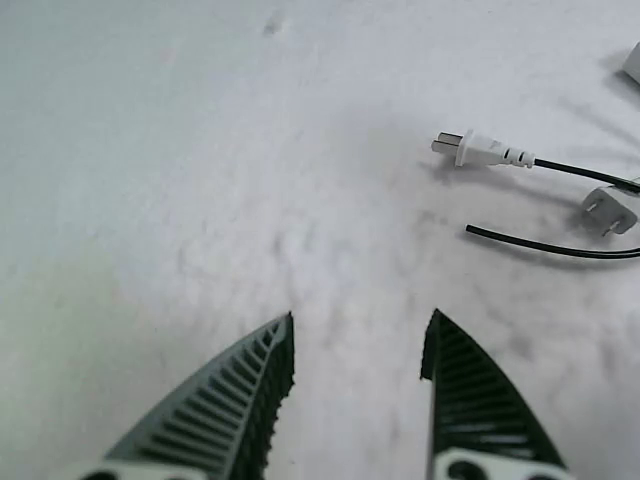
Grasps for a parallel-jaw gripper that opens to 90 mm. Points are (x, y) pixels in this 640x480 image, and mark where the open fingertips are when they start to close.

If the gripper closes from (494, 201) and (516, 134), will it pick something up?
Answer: Yes

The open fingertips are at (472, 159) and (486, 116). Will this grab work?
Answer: No

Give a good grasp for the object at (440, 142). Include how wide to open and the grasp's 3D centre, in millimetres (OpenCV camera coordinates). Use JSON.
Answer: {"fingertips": [[449, 188], [480, 131]], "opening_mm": 45, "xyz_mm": [79, -45, 248]}

